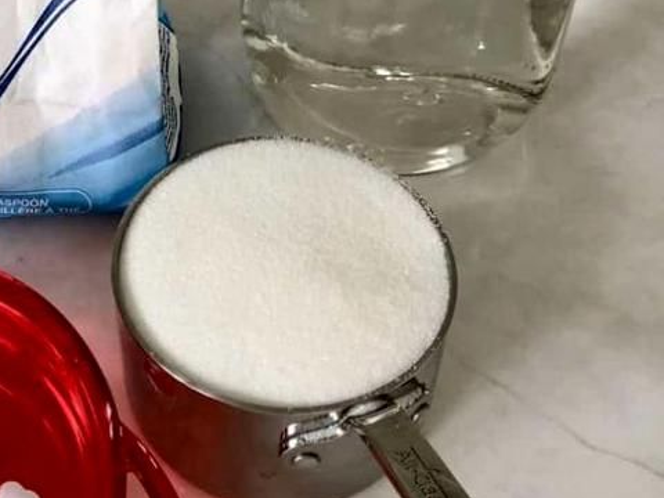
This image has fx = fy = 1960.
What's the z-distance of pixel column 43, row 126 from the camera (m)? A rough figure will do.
0.52m
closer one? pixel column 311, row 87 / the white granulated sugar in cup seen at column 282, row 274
the white granulated sugar in cup seen at column 282, row 274
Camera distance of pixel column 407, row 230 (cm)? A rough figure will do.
49cm
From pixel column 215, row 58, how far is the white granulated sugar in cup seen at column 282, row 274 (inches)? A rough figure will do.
5in
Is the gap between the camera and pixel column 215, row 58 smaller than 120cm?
yes
